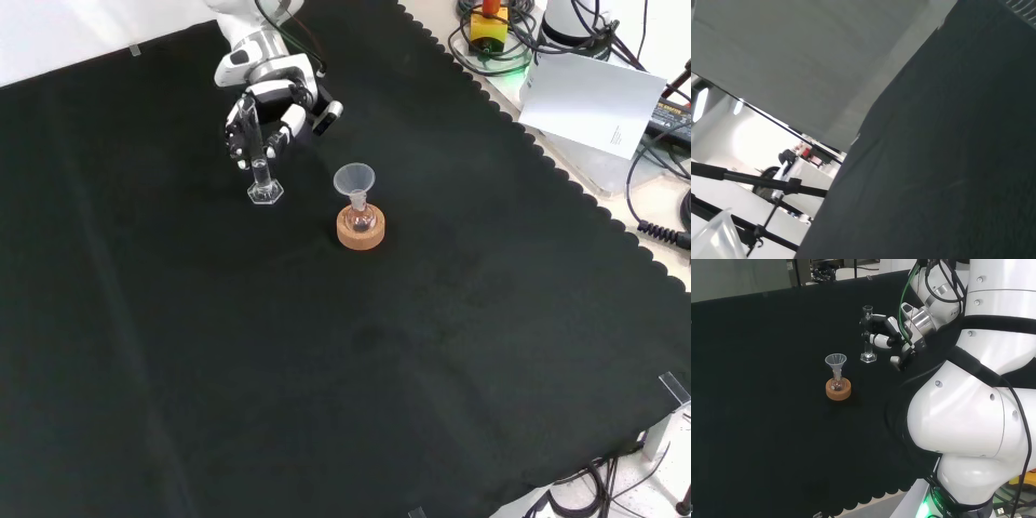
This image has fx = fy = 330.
<question>is the cloth at pixel (960,161) closer than 10 centimeters to the camera
Write 1 for yes and 0 for no.</question>
<answer>0</answer>
<question>If you measured from the camera, would the spot at pixel (801,60) or the spot at pixel (959,240) be closer?</question>
<answer>spot at pixel (959,240)</answer>
<question>Estimate the camera's range to the spot at pixel (865,29). Answer in centimetres. Number only.</question>
<answer>168.0</answer>
